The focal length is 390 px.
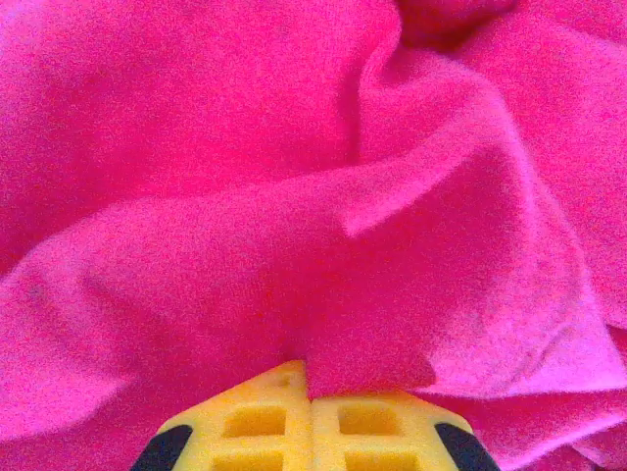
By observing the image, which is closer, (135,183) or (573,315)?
(573,315)

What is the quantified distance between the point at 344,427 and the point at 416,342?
0.02 metres

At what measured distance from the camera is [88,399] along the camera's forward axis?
94mm

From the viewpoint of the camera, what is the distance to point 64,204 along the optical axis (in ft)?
0.33

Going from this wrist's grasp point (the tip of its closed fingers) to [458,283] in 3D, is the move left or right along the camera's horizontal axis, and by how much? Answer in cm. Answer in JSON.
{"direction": "right", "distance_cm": 2.8}

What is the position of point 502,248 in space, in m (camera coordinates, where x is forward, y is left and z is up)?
(0.072, -0.036, -0.002)

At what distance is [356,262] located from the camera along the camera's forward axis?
7.9 cm

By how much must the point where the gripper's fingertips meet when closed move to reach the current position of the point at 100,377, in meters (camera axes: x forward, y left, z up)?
(0.002, 0.052, 0.000)

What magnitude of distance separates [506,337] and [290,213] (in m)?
0.05

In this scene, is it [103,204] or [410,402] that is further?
[103,204]

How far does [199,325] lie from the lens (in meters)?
0.09

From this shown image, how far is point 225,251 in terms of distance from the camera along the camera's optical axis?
0.08 metres

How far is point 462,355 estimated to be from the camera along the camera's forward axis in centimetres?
7.2

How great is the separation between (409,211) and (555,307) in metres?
0.04

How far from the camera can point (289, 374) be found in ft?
0.27

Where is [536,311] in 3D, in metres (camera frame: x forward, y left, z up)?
(0.074, -0.044, -0.015)

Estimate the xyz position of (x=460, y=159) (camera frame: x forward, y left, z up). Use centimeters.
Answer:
(7.3, -2.9, 1.5)

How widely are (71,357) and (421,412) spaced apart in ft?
0.27

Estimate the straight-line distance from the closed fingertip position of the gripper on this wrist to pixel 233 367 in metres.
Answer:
0.02

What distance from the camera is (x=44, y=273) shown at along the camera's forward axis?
9.1 cm

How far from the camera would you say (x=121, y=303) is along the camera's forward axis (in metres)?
0.09

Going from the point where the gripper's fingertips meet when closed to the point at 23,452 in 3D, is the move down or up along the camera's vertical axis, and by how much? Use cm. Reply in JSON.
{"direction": "down", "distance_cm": 2.1}

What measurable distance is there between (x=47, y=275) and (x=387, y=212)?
8.1 centimetres

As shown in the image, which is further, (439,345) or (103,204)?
(103,204)

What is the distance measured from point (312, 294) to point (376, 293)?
0.047ft
